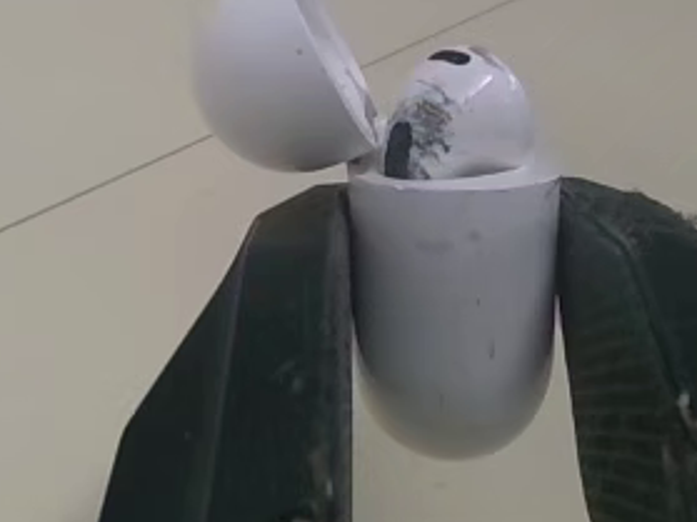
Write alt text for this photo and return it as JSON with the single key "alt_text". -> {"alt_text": "A white earbud case with its lid flipped open and a smudged earbud showing, held between two dark gripper fingers above a pale tiled surface."}
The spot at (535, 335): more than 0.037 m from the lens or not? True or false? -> true
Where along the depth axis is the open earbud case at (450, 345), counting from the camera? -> approximately 0.088 m
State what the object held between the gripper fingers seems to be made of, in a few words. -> Glossy, hard plastic
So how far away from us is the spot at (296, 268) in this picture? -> approximately 0.076 m
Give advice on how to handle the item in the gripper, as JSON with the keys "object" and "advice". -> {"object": "open white earbud case", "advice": "Grip the body gently by its sides, keep it upright so nothing falls out, and avoid pushing on the open lid or its hinge."}
